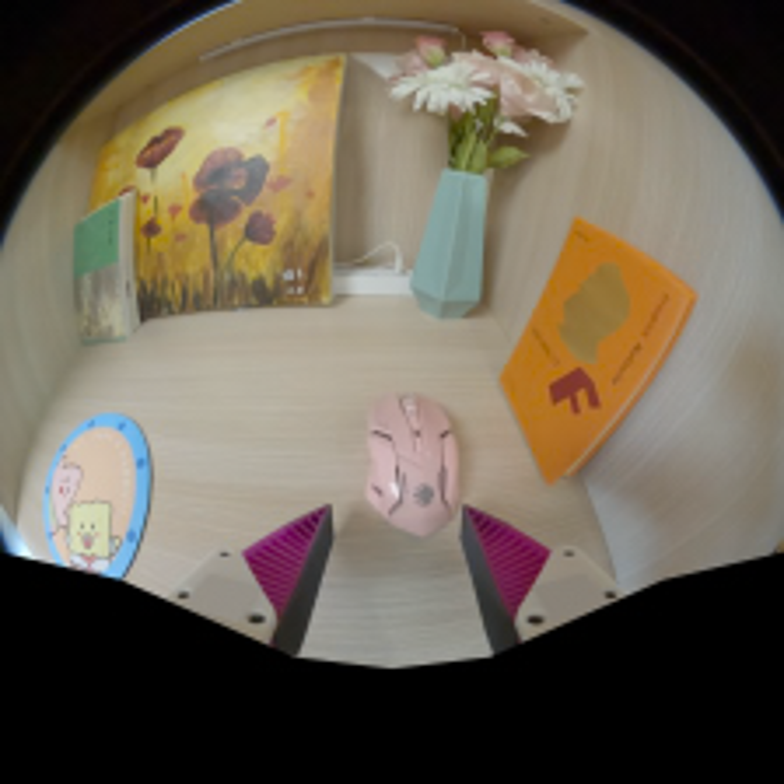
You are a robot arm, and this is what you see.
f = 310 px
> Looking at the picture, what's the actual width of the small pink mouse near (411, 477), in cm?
5.7 cm, roughly.
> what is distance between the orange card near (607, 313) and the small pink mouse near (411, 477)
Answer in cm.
I'd say 17.6 cm.
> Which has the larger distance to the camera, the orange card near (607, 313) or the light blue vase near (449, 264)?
I think the light blue vase.
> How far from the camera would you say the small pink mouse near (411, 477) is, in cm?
Depth: 19.1 cm.
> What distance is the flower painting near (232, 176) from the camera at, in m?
Around 0.281 m.
